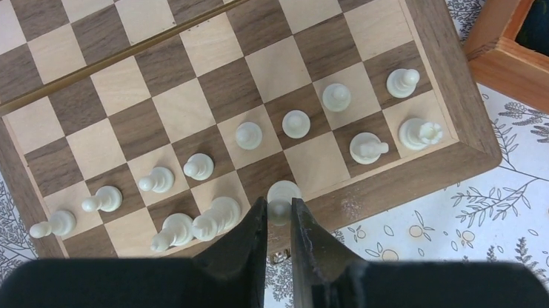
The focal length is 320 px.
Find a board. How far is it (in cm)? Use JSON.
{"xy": [158, 109], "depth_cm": 19.3}
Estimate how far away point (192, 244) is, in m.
0.197
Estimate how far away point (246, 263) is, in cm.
7.3
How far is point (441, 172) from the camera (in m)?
0.183
